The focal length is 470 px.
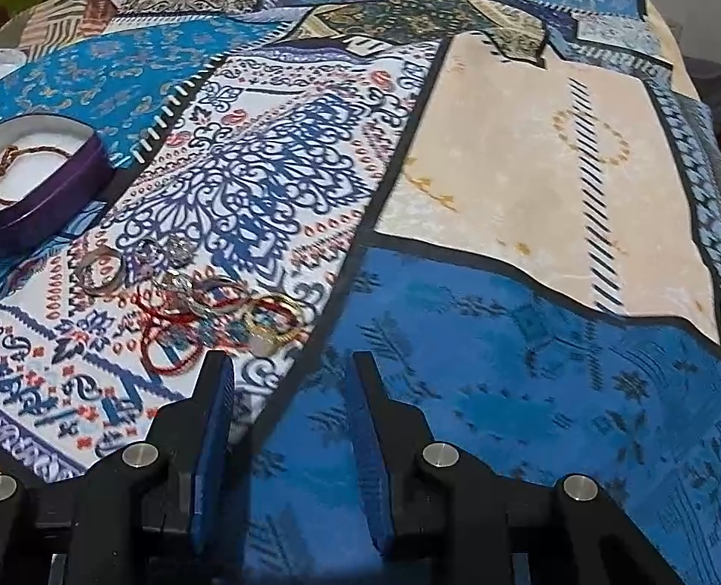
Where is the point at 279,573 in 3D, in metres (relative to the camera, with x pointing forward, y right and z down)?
(0.089, -0.015, 0.062)

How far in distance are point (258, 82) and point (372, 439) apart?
0.28 m

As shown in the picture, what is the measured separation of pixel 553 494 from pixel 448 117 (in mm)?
199

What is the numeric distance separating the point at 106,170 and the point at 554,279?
25.0cm

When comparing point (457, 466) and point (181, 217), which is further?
point (181, 217)

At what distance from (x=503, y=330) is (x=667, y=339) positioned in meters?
0.07

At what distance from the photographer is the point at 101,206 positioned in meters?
0.24

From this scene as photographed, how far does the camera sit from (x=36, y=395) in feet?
0.40

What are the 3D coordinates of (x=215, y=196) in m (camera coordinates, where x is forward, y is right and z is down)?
(0.186, -0.060, -0.040)

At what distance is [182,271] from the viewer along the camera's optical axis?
0.17m

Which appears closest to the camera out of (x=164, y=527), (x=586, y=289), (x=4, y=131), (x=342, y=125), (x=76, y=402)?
(x=164, y=527)

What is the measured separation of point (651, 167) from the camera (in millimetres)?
239

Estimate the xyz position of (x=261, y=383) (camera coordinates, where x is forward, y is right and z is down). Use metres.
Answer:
(0.136, -0.029, 0.027)

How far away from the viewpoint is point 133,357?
0.14 m

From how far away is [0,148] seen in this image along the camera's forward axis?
0.23 metres

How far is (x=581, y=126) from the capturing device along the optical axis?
260 millimetres

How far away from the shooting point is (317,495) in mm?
105

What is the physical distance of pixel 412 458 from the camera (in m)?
0.08

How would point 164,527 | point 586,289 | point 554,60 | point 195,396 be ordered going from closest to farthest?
1. point 164,527
2. point 195,396
3. point 586,289
4. point 554,60

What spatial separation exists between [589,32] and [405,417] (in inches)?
21.69

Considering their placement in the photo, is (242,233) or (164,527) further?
(242,233)

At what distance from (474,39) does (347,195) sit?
186 mm
